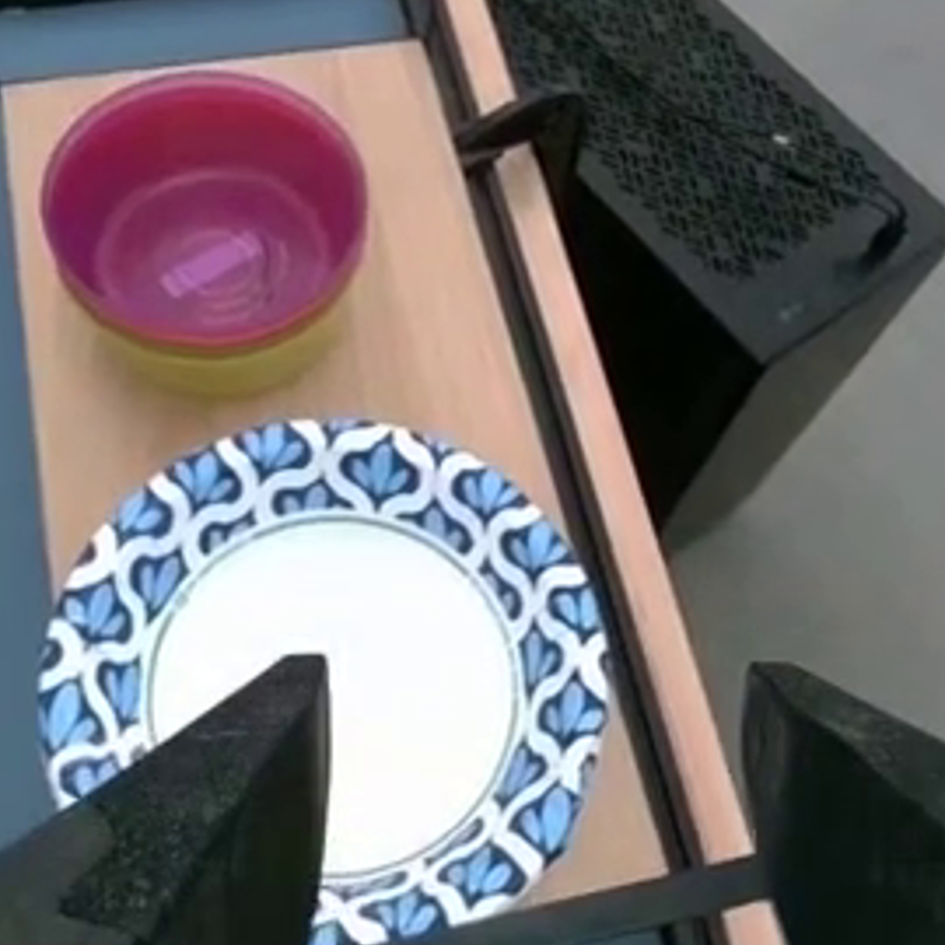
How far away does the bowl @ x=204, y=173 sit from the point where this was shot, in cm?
46.0 cm.

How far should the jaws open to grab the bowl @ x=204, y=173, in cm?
11.7 cm.

